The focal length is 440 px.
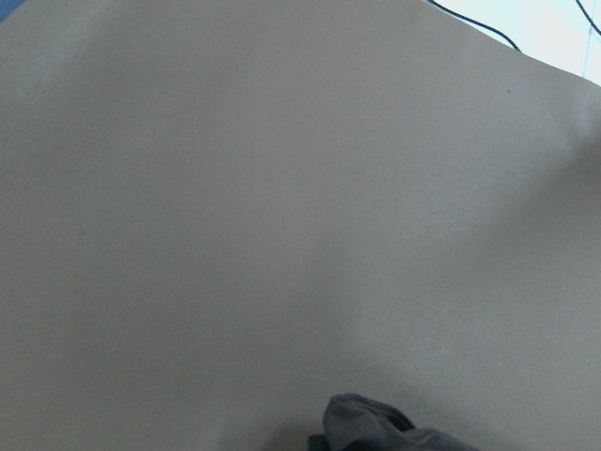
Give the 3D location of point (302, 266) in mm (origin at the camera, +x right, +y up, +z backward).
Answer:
(1, -19, -215)

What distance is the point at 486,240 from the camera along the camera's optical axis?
0.804 ft

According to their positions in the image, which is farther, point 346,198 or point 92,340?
point 346,198

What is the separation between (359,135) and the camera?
253mm

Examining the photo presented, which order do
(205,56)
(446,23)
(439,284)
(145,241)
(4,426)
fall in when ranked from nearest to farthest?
1. (4,426)
2. (145,241)
3. (439,284)
4. (205,56)
5. (446,23)

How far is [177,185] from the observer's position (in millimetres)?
216

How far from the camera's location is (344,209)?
0.232m

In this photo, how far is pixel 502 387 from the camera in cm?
21.4

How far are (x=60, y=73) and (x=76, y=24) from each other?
3.4cm

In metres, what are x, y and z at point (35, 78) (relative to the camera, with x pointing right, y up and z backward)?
(-0.135, 0.076, -0.220)

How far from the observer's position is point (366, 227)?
231mm

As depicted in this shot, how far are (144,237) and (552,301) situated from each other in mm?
217

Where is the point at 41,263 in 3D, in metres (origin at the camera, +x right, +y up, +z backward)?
(-0.112, -0.015, -0.188)

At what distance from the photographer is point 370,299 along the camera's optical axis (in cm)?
21.6

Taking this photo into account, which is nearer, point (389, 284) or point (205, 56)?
point (389, 284)

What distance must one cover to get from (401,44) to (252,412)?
0.790 feet

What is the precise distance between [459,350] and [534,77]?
0.208 meters

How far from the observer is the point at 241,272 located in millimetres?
207

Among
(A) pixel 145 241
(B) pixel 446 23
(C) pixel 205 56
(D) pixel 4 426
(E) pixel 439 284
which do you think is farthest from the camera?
(B) pixel 446 23

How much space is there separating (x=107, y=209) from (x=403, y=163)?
15.9 cm

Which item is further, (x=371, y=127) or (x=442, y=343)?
(x=371, y=127)

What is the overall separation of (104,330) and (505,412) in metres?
0.188

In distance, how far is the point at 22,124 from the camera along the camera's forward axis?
21.0cm
